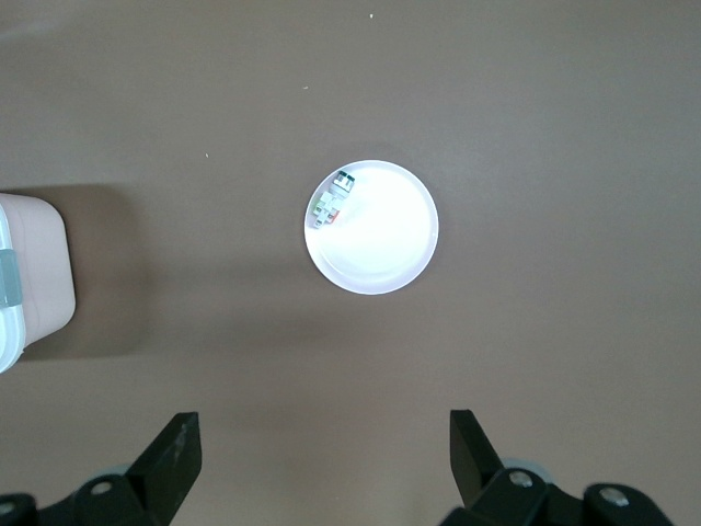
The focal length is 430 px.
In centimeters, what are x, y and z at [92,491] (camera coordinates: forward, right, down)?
(10.1, -6.3, 5.5)

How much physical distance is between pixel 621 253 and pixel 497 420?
29.8 cm

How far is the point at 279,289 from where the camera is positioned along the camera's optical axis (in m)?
0.617

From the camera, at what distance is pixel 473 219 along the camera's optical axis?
1.949 feet

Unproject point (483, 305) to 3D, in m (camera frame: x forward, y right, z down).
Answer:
(0.609, 0.187, 0.058)

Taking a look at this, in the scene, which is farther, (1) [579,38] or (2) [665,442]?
(2) [665,442]

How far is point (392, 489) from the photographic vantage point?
0.649m

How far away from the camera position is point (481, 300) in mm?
608

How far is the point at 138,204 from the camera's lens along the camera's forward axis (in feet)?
1.995

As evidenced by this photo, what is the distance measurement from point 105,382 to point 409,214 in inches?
20.64

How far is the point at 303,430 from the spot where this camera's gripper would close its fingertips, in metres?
0.519

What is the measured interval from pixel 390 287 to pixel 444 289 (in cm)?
7.8

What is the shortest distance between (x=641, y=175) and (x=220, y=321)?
629 mm

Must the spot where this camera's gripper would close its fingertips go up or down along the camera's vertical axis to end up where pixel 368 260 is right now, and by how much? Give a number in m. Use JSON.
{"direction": "up", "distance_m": 0.066}

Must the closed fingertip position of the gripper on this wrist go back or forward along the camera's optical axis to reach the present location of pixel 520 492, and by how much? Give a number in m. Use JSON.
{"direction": "back", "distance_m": 0.065}

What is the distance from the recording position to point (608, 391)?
0.618 metres

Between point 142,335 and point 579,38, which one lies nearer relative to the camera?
point 579,38

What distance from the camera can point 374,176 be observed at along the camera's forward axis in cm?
58.8

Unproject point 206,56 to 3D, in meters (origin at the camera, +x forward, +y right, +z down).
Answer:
(0.579, -0.202, -0.287)

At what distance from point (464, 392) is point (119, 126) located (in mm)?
628

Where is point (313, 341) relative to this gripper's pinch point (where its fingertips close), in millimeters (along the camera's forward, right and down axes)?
(461, -47, 53)

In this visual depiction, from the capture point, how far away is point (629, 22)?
0.554 metres

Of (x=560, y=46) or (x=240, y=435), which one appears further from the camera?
(x=240, y=435)

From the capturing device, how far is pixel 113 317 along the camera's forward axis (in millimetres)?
630

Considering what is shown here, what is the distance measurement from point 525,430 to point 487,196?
0.351m
